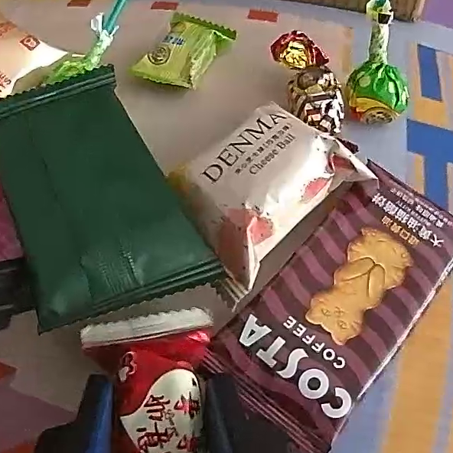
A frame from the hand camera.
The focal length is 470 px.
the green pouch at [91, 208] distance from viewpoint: 13 cm
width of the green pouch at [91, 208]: 5 cm
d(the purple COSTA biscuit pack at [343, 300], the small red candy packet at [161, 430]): 6 cm
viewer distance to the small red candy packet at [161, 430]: 11 cm
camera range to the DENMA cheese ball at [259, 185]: 12 cm
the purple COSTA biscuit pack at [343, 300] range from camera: 12 cm
